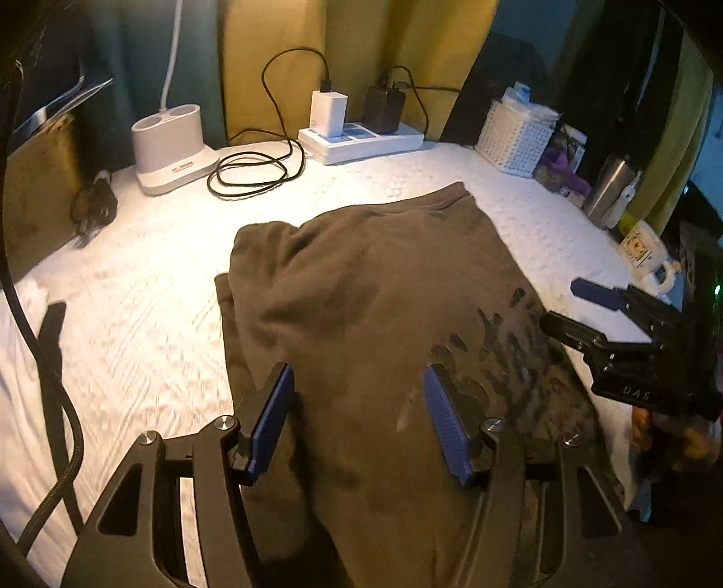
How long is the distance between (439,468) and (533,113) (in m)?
0.493

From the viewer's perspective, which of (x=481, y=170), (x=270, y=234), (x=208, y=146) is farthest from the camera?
(x=481, y=170)

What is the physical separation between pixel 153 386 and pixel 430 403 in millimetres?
158

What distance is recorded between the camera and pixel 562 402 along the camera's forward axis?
157 millimetres

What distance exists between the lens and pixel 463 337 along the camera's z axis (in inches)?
5.82

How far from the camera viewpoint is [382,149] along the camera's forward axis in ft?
1.124

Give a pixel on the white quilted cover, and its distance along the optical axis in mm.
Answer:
[136,317], 151 mm

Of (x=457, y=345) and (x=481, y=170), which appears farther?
(x=481, y=170)

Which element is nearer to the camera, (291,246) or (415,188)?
(291,246)

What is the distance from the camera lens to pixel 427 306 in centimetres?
16.0

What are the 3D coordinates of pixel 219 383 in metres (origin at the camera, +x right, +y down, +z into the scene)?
(-0.084, 0.049, 0.144)

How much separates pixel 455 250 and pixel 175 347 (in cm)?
20.9

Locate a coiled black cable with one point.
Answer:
(253, 172)

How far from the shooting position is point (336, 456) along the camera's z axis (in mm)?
114

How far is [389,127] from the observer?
1.092ft

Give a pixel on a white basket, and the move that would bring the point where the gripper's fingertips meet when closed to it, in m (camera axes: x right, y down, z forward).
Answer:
(515,136), offset (0.254, -0.306, 0.218)

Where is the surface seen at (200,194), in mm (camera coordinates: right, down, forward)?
(-165, -109, 237)

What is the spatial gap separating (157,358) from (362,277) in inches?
5.74

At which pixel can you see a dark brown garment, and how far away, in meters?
(362, 281), 0.174 meters

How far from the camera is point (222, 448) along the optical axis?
2.50 inches

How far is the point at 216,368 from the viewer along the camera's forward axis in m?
0.149

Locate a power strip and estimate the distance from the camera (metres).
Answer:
(362,140), 0.313 metres
